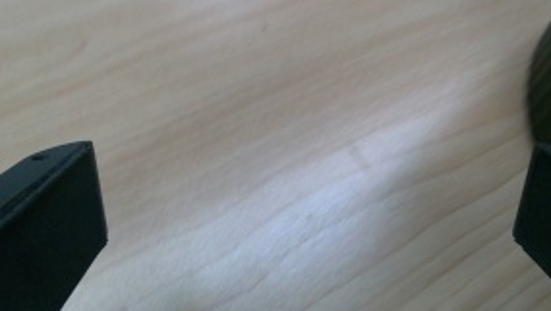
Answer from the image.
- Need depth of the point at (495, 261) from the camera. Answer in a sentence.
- Looking through the camera, the point at (495, 261) is about 14.1 centimeters away.
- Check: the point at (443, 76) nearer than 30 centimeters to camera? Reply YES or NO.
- YES
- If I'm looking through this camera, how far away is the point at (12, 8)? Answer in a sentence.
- The point at (12, 8) is at a depth of 19.4 centimeters.
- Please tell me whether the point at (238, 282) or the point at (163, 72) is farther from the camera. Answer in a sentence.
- In this photo, of the point at (238, 282) and the point at (163, 72), the more distant one is the point at (163, 72).
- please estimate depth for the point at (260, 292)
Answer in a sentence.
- Looking through the camera, the point at (260, 292) is about 13.7 centimeters away.
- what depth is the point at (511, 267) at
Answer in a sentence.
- The camera's distance to the point at (511, 267) comes out to 14.0 centimeters.
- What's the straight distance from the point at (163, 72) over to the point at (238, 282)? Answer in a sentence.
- The straight-line distance between the point at (163, 72) and the point at (238, 282) is 9.3 centimeters.
